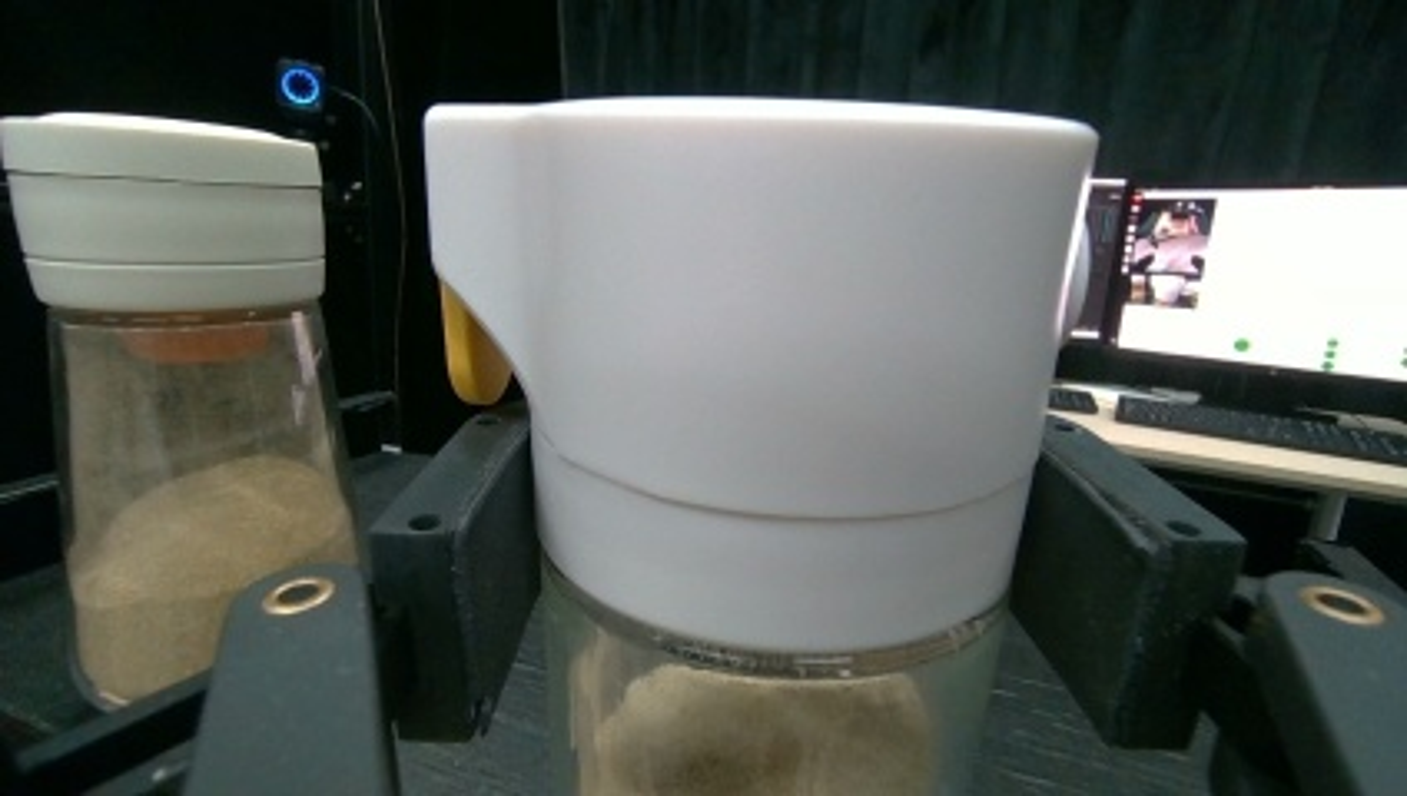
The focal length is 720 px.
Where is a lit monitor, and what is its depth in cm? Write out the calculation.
Location: (1262, 276)
Edges: (1252, 190), (1252, 363)
Size in the image = 363 - 190 = 173 px
Actual size ≈ 33.8 cm
Depth = focal length · actual size / size in the image = 720 · 33.8 / 173 = 140.7 cm
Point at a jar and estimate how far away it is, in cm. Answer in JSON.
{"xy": [177, 383], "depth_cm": 13.5}
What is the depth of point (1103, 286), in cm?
153.8
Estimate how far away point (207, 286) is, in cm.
13.1
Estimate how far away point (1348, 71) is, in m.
2.13
